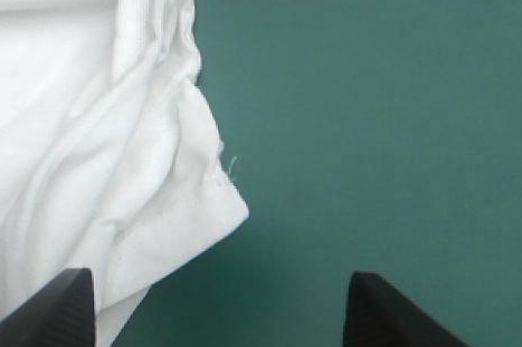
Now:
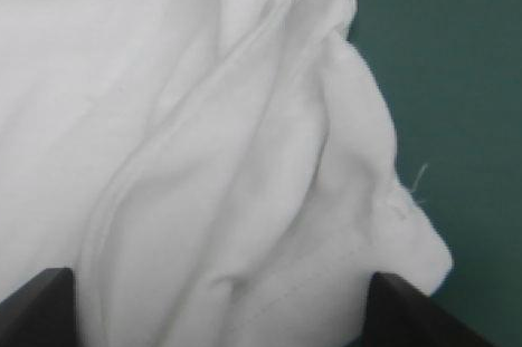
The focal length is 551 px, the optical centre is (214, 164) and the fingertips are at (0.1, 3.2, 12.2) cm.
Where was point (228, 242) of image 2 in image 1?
[114, 198]
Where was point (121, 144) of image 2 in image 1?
[38, 140]
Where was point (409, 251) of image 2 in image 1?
[222, 204]
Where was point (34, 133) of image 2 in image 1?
out of view
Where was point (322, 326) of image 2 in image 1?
[170, 252]
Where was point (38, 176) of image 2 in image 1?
out of view
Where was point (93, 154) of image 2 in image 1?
[16, 144]
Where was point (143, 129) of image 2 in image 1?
[56, 131]
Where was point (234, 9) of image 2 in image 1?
[121, 57]
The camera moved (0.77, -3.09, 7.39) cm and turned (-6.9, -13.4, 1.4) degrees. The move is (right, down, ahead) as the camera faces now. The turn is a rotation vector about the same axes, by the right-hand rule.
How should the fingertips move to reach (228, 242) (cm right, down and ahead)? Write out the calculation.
In image 1: (114, 198)
Lens distortion: small
Without the rotation = (114, 198) rotated by (6.9, 13.4, -1.4) degrees = (244, 132)
Shift in y = 132 - 242 = -110 px
Pixels from centre = 132 - 164 = -32 px
Depth = (focal length * move down - pixels from centre * move ahead) / shift = (551 * (-3.09) - (-32) * 7.39) / (-110) = (-1702.59 - (-236.48)) / (-110) = -1466.11 / (-110) = 13.3 cm
Right of the camera = (x - centre x) * depth / focal length = (228 - 214) * 13.3 / 551 = 0.3 cm
Down from the camera = (y - centre y) * depth / focal length = (242 - 164) * 13.3 / 551 = 1.9 cm
From the fingertips = (right, down, depth) - fingertips = (0.3, 1.9, 13.3) - (0.1, 3.2, 12.2) = (0.2, -1.3, 1.1) cm
Is that point where the fingertips would close? maybe
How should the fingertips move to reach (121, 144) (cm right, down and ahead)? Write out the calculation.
In image 1: (38, 140)
Lens distortion: small
Without the rotation = (38, 140) rotated by (6.9, 13.4, -1.4) degrees = (170, 78)
Shift in y = 78 - 144 = -66 px
Pixels from centre = 78 - 164 = -86 px
Depth = (focal length * move down - pixels from centre * move ahead) / shift = (551 * (-3.09) - (-86) * 7.39) / (-66) = (-1702.59 - (-635.54)) / (-66) = -1067.05 / (-66) = 16.2 cm
Right of the camera = (x - centre x) * depth / focal length = (121 - 214) * 16.2 / 551 = -2.7 cm
Down from the camera = (y - centre y) * depth / focal length = (144 - 164) * 16.2 / 551 = -0.6 cm
From the fingertips = (right, down, depth) - fingertips = (-2.7, -0.6, 16.2) - (0.1, 3.2, 12.2) = (-2.8, -3.8, 4.0) cm
Is that point where the fingertips would close? no
